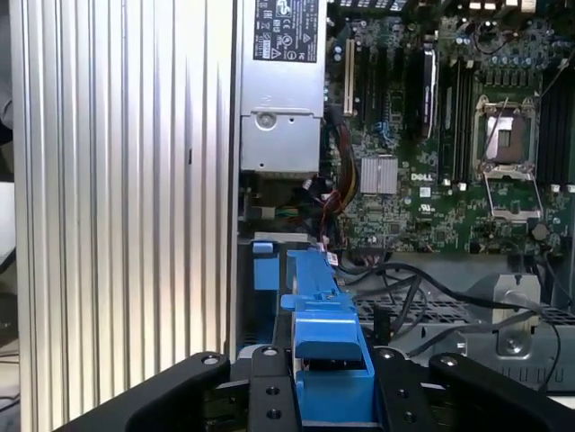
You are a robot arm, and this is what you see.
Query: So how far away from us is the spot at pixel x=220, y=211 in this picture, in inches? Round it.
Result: 18 inches
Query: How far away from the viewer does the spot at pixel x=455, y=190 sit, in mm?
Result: 437 millimetres
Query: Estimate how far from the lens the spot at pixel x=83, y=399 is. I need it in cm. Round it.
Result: 47 centimetres
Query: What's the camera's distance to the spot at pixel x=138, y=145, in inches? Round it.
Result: 18 inches
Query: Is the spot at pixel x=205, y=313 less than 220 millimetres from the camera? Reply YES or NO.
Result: NO
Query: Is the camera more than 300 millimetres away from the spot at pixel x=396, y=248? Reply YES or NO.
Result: YES
